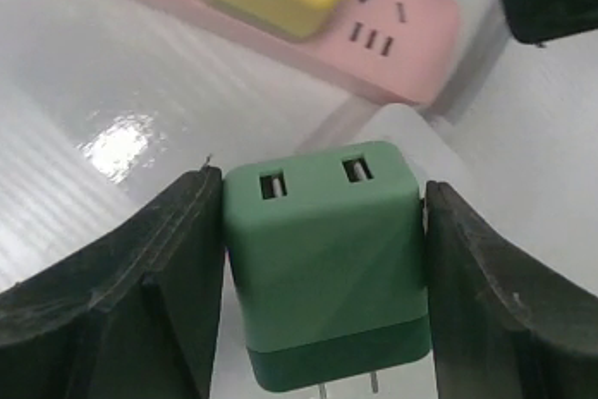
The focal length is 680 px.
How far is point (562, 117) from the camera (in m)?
0.289
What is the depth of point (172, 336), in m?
0.093
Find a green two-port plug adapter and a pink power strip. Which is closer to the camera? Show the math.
Green two-port plug adapter: pixel (323, 263), depth ≈ 13.3 cm
Pink power strip: pixel (390, 30), depth ≈ 24.3 cm
Depths: 13.3 < 24.3
Closer: green two-port plug adapter
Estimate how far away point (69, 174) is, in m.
0.231
